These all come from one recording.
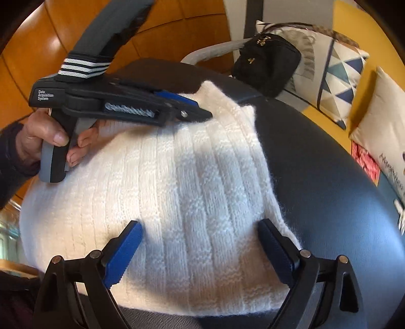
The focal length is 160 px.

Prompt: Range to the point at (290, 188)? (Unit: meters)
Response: 0.124

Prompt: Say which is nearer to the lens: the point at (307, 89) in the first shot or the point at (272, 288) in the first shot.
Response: point at (272, 288) in the first shot

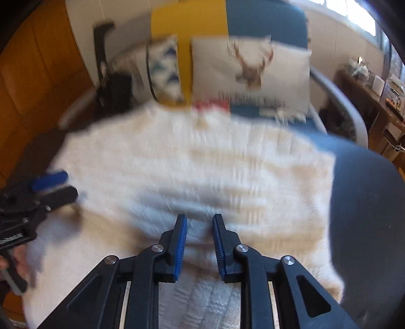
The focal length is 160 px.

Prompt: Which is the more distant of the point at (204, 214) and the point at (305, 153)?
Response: point at (305, 153)

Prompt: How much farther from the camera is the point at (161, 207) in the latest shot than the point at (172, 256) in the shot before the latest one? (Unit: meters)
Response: 0.027

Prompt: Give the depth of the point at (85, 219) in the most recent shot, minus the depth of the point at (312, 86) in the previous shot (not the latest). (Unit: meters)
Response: -0.234

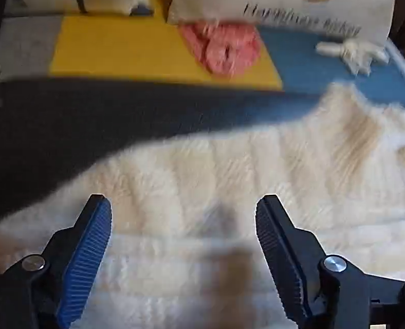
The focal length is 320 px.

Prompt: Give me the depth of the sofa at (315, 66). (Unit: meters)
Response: 0.551

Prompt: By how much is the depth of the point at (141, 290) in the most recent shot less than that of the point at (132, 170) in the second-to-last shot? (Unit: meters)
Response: 0.061

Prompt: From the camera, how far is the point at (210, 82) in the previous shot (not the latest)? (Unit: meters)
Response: 0.533

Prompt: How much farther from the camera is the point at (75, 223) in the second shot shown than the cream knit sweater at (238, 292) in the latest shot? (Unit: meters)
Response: 0.023

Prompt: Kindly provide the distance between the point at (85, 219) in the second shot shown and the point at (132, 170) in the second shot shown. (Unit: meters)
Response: 0.085

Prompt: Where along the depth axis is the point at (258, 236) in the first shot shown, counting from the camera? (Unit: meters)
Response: 0.107

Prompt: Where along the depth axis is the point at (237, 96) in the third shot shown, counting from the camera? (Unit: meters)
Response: 0.196

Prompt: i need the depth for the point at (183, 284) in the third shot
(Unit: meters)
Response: 0.107

